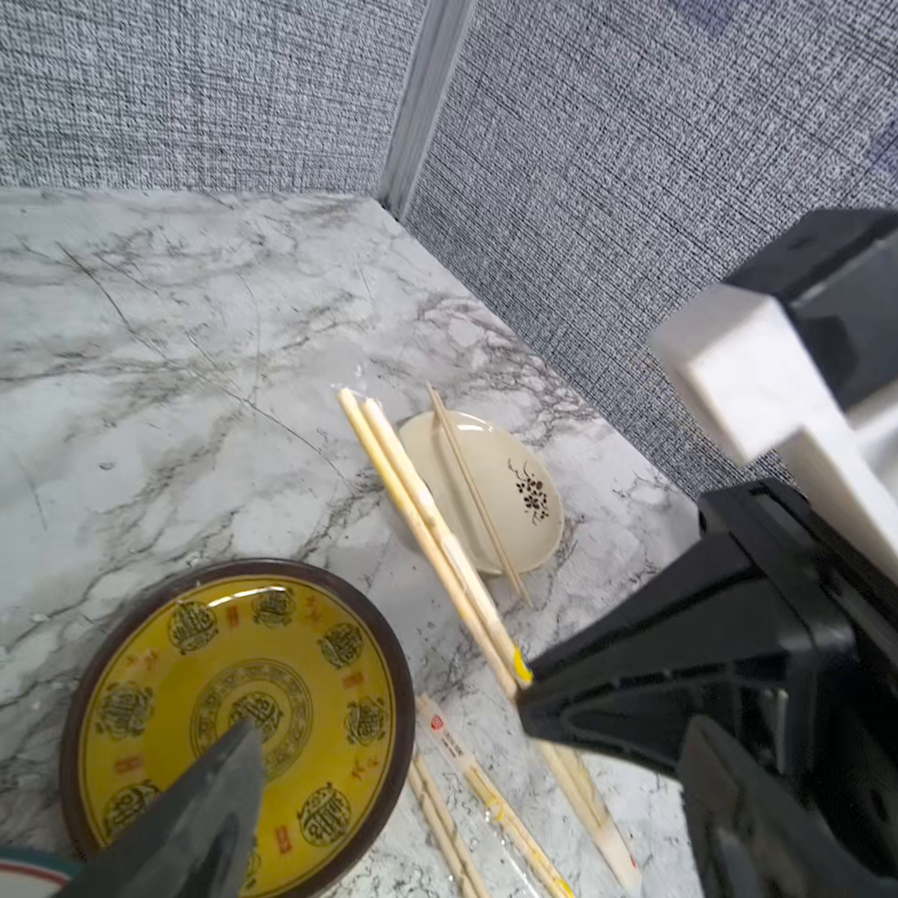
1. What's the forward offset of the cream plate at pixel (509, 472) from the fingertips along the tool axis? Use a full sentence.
In the gripper's forward direction, the gap from the tips to the cream plate at pixel (509, 472) measures 316 mm.
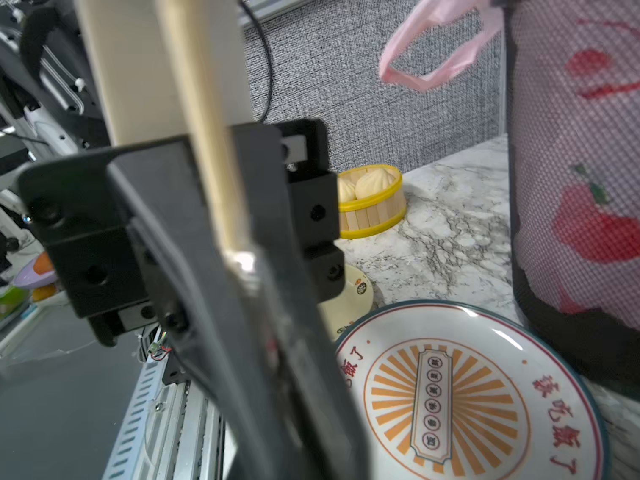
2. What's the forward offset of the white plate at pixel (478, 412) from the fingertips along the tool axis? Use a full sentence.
In the gripper's forward direction, the gap from the tips to the white plate at pixel (478, 412) measures 92 mm.
